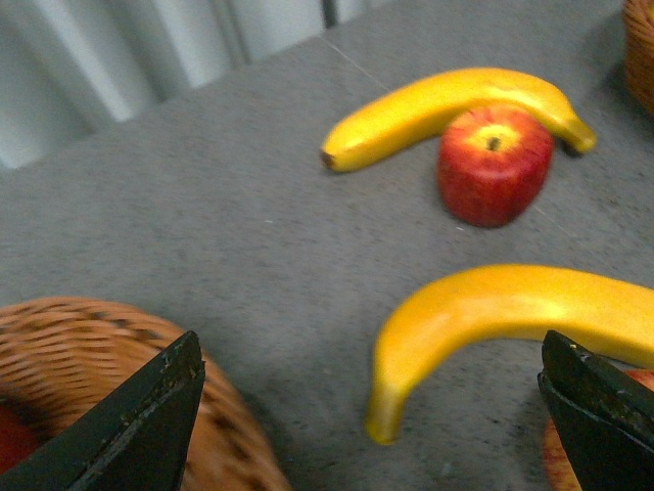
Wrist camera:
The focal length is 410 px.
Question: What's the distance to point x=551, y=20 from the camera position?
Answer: Roughly 15.8 inches.

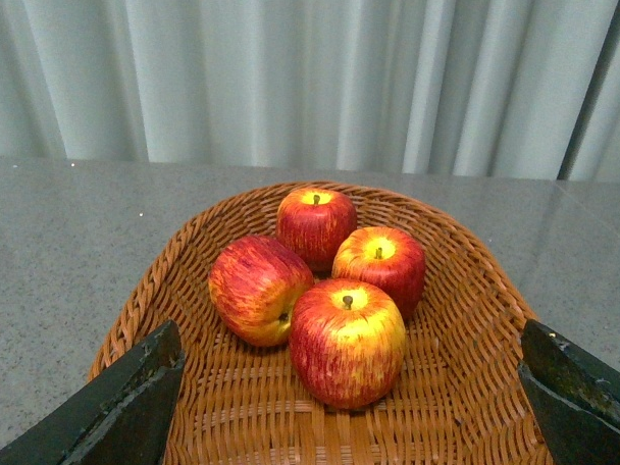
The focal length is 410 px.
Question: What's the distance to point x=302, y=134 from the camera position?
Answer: Roughly 25.9 inches.

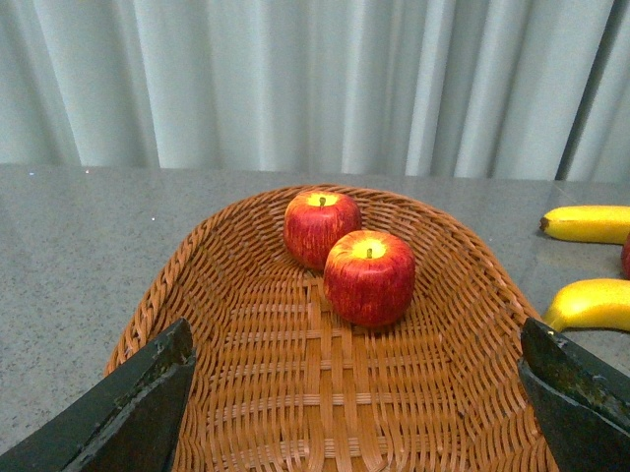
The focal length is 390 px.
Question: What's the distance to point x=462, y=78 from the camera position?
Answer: Roughly 23.4 inches.

